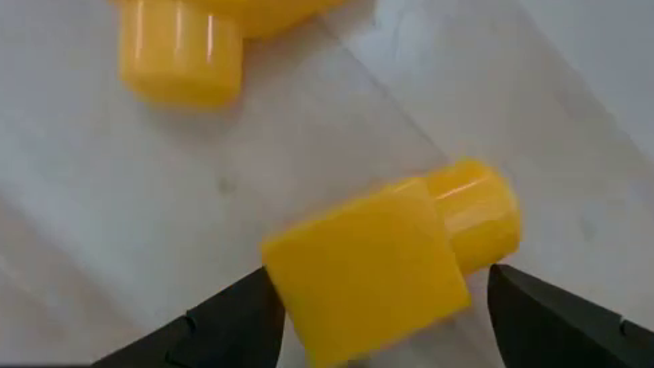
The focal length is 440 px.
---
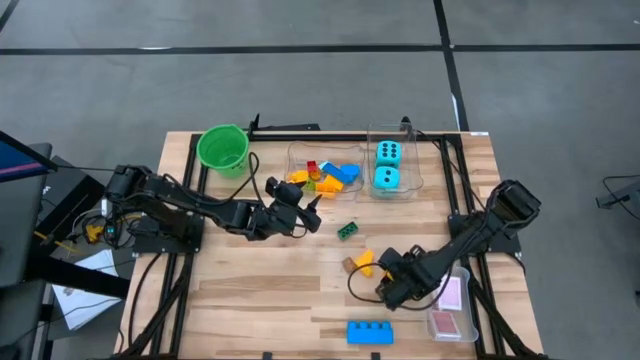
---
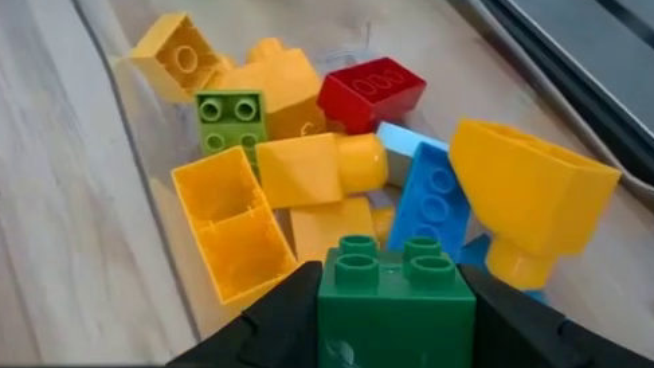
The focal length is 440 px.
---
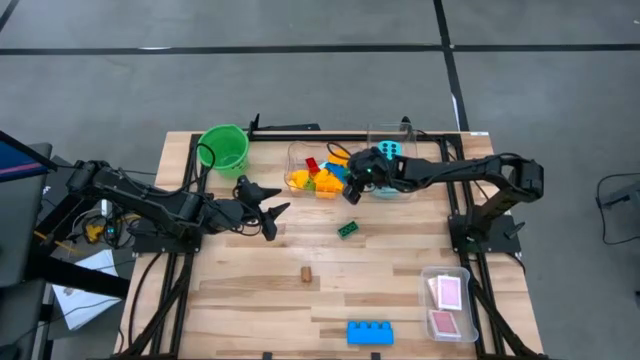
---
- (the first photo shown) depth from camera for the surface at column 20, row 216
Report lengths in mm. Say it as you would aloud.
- one hundred twenty-three millimetres
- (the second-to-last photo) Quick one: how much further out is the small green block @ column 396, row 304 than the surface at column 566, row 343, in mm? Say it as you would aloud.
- twenty-one millimetres
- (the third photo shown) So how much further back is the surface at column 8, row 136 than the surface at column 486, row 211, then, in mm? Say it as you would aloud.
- eighty-four millimetres
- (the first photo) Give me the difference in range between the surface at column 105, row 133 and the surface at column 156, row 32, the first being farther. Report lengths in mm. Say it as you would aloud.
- twenty-nine millimetres
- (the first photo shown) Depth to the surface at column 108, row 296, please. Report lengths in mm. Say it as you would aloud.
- one hundred twenty-five millimetres
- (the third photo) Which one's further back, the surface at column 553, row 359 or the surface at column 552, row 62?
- the surface at column 552, row 62
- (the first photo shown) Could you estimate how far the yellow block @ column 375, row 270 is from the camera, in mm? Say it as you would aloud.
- ninety-one millimetres
